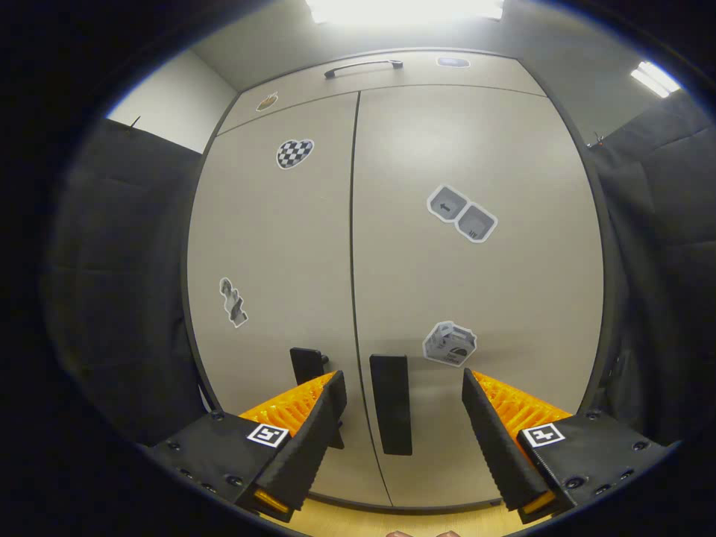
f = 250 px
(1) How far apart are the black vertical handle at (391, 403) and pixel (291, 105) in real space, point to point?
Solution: 419 millimetres
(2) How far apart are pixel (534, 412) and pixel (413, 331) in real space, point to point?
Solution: 134 millimetres
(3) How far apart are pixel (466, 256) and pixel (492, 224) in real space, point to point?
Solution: 42 millimetres
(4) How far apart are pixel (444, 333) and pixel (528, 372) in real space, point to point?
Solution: 99 millimetres
